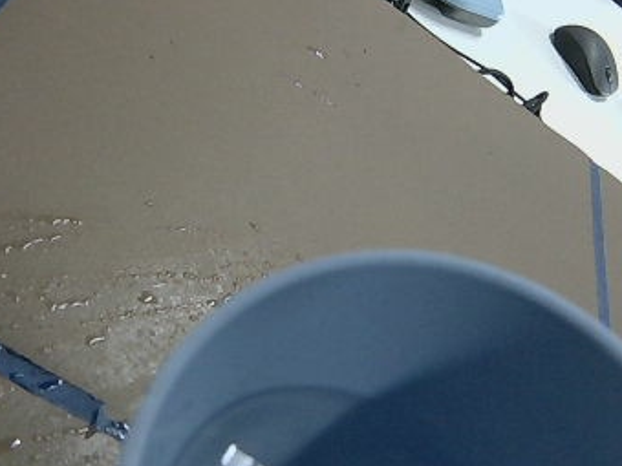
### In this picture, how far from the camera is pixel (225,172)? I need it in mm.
roughly 409 mm

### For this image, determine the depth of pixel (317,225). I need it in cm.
roughly 42.8 cm

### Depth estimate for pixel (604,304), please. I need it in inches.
roughly 21.8 in

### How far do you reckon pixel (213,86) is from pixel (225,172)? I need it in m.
roughly 0.055 m

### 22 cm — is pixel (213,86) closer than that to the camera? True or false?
false

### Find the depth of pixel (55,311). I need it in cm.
roughly 31.4 cm

